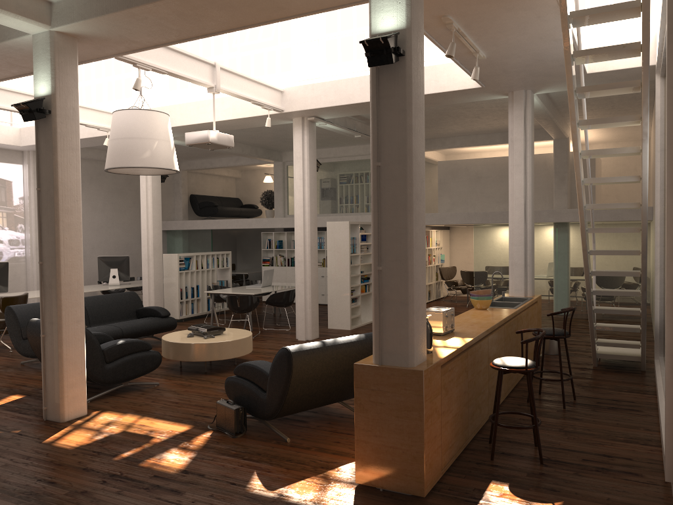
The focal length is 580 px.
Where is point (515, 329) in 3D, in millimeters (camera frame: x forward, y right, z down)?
(8907, 2737, 1170)

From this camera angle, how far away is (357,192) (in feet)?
64.5

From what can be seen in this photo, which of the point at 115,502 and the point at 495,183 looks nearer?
the point at 115,502

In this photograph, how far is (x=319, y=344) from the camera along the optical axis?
6.74 metres

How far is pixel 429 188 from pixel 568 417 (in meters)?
15.7

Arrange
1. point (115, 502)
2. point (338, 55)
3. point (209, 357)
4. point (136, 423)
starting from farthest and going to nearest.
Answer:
point (338, 55), point (209, 357), point (136, 423), point (115, 502)

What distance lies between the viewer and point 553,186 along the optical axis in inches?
675

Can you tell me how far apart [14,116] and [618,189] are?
19.1 m

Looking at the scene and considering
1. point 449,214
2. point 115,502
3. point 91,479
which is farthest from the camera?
point 449,214

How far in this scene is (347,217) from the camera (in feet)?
61.3

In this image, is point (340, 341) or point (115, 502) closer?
point (115, 502)

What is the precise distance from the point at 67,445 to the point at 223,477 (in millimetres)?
2177

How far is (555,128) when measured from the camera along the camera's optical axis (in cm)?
1482

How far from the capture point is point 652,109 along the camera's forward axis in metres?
14.2

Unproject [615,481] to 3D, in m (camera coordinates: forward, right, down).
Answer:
(5.53, 2.65, 2.17)

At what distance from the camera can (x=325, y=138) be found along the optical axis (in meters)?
17.9

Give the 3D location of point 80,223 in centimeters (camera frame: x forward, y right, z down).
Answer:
(772, -339, -38)

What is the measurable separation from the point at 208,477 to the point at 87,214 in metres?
15.9

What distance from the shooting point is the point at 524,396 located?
27.7 ft

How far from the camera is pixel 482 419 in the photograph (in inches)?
278

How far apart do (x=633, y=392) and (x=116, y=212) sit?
57.4ft

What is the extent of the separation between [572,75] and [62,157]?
6.25m

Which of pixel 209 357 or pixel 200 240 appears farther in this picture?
pixel 200 240
